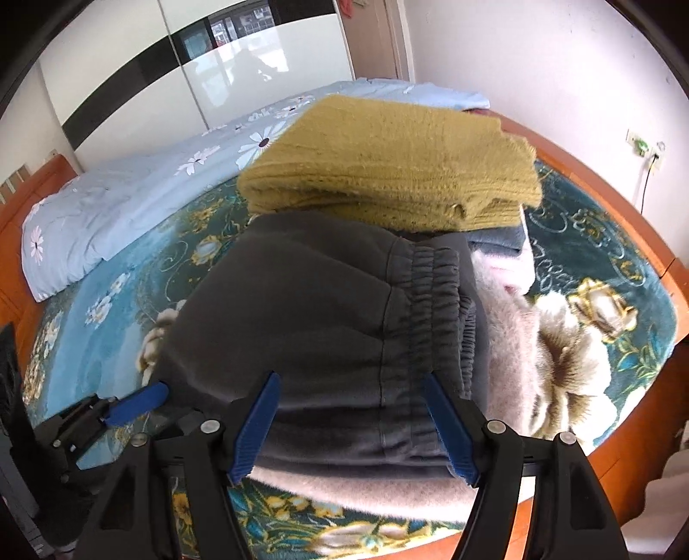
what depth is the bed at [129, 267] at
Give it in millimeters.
480
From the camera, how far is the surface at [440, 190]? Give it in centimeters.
16.3
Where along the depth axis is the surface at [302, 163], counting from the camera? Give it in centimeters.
18.9
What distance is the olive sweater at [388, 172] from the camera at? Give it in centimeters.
17.3
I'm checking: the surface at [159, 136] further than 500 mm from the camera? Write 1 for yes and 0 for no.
1
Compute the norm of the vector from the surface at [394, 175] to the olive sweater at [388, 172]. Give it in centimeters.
0.5
